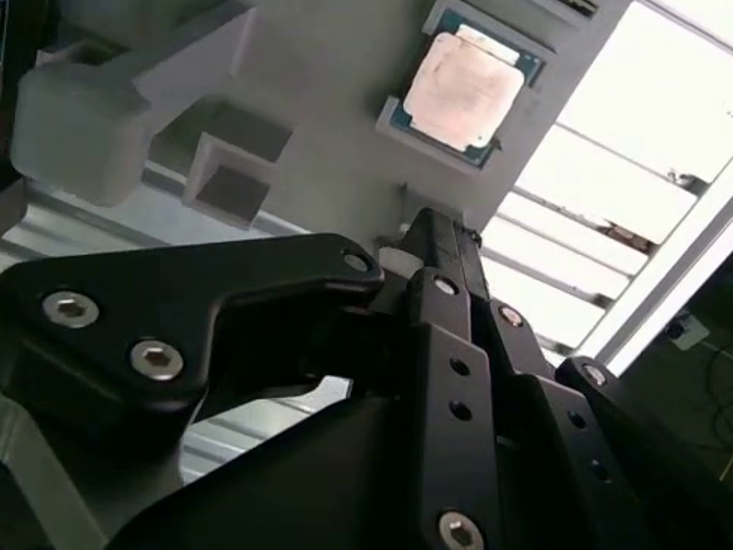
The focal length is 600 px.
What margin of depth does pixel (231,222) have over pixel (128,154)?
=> About 12.3cm
